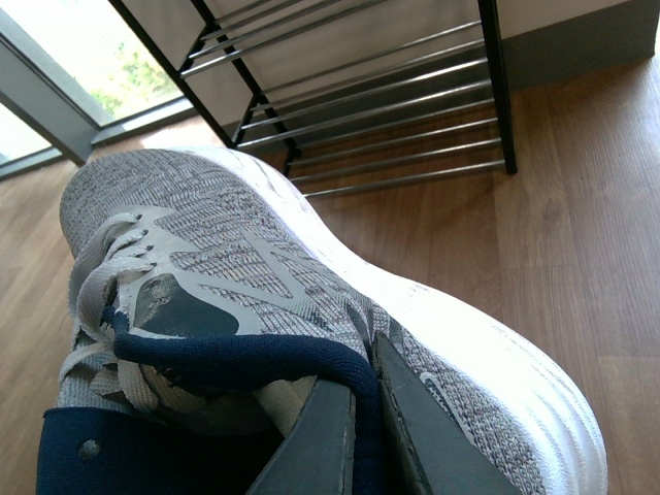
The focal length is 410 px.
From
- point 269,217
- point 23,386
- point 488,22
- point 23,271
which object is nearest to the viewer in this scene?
point 269,217

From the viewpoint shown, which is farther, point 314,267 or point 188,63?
point 188,63

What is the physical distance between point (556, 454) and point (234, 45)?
70.4cm

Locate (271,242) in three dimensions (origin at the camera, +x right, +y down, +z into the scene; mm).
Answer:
(-19, -3, 135)

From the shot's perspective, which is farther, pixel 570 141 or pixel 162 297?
pixel 570 141

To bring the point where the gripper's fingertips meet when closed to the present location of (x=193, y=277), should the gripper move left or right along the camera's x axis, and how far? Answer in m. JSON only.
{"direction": "left", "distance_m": 0.045}

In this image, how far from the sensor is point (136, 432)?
12.4 centimetres

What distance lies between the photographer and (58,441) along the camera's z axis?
0.400ft

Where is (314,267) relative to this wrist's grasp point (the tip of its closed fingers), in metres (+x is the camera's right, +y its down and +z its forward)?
(-0.013, -0.018, 0.025)

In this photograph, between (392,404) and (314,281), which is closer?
(392,404)

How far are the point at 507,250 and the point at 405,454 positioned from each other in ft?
2.096

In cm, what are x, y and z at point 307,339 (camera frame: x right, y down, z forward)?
(-0.4, 1.6, 7.8)

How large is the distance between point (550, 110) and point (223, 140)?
591 millimetres

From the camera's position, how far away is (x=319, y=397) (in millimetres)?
71

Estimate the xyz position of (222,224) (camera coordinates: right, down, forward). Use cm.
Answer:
(-3.8, -1.0, 14.3)

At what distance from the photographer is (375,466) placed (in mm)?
75

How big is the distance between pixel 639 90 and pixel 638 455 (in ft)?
1.725

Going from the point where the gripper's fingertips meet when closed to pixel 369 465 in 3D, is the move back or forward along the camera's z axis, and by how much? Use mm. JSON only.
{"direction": "back", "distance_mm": 26}

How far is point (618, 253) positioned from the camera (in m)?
0.574

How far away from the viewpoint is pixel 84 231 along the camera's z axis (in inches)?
7.11

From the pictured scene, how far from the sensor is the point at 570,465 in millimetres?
103

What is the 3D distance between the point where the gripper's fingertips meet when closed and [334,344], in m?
0.024

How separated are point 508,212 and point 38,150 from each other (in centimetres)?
206.8

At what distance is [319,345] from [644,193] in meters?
0.732

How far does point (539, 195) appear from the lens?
2.234 ft

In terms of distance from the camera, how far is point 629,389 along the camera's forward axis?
18.95 inches

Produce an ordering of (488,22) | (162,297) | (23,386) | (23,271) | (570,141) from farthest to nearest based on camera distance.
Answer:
(23,271) → (23,386) → (570,141) → (488,22) → (162,297)
